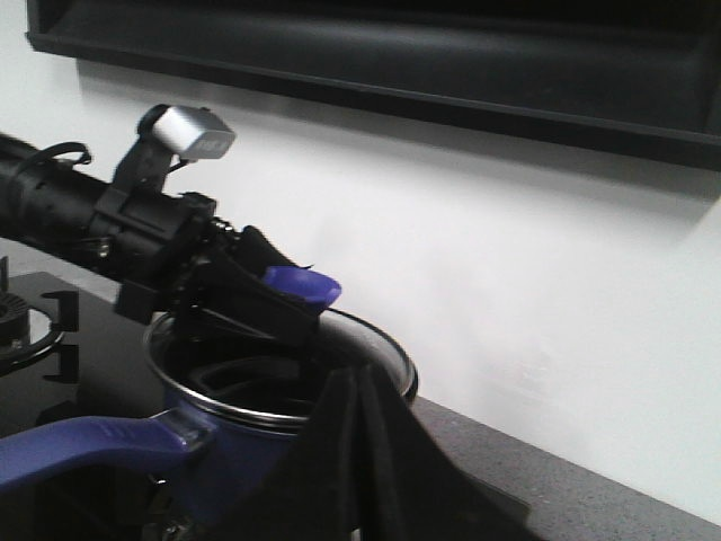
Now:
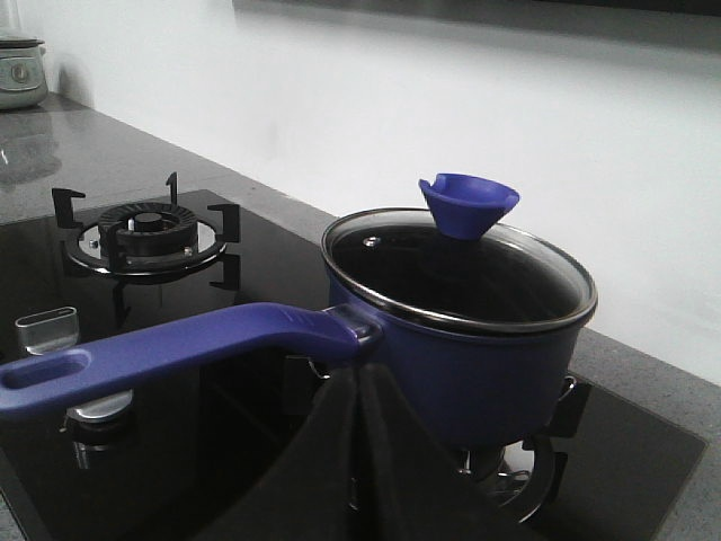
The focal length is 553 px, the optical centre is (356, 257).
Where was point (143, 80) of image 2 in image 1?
out of view
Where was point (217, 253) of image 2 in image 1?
[53, 343]
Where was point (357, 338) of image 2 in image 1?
[186, 445]
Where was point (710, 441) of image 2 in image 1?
[533, 505]
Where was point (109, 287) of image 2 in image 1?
out of view
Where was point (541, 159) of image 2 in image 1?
[381, 245]
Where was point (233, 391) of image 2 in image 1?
[59, 505]
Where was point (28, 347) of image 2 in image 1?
out of view
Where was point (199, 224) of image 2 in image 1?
[33, 313]
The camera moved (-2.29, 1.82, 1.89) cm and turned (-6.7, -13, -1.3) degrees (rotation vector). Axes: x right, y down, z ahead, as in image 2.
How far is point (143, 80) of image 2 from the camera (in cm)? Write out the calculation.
In image 1: out of view, so can't triangulate
Estimated depth ~ 111.0 cm
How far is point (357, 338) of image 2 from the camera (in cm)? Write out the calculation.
In image 1: (186, 445)
Lens distortion: small
Without the rotation = (186, 445) rotated by (6.7, 13, 1.3) degrees = (317, 367)
Disparity in x = 317 - 357 = -40 px
Pixels from centre = 317 - 356 = -39 px
Depth = (focal length * move right - pixels from centre * move ahead) / disparity = (553 * (-2.29) - (-39) * 1.89) / (-40) = (-1266.37 - (-73.71)) / (-40) = -1192.66 / (-40) = 29.8 cm
